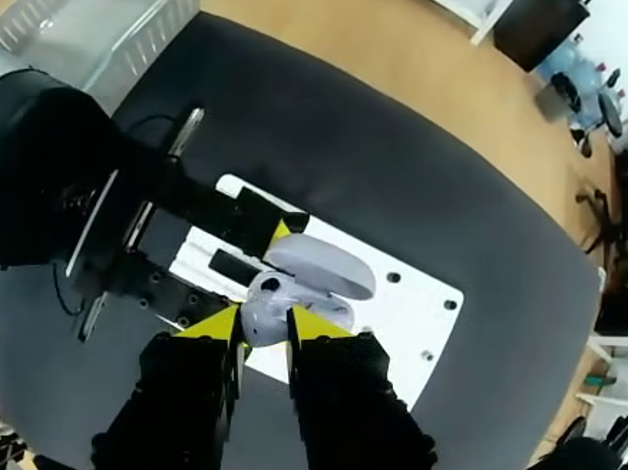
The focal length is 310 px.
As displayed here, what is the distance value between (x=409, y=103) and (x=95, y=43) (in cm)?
124.4

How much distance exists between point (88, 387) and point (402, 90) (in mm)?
1452

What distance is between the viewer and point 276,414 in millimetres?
274

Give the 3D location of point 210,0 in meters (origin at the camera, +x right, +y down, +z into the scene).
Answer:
(-0.500, -1.196, 1.144)

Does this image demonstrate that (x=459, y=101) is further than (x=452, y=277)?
Yes

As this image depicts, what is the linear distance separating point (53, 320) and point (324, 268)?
1.050 ft

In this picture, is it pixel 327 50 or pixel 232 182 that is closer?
pixel 232 182

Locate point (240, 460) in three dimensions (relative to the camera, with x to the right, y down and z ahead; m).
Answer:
(-0.069, 0.253, 0.259)

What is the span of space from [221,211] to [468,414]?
39.4 centimetres

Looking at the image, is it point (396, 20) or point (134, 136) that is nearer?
point (134, 136)

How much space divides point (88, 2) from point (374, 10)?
1.495 meters

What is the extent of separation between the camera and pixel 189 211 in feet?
0.433

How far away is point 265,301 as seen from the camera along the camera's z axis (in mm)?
123

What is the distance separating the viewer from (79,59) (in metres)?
0.283

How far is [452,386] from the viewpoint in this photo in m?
0.310

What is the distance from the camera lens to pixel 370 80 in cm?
121.3

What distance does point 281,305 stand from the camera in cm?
12.5

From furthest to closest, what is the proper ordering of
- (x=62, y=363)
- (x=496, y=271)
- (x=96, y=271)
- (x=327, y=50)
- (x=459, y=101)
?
1. (x=459, y=101)
2. (x=327, y=50)
3. (x=496, y=271)
4. (x=62, y=363)
5. (x=96, y=271)

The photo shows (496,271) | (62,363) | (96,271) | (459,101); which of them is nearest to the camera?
(96,271)

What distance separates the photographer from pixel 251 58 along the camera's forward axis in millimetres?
321

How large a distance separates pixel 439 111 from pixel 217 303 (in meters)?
1.429

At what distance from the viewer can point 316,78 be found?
33.2 cm

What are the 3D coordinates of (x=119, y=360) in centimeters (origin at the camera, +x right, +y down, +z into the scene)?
(-19.4, 13.8, 24.9)
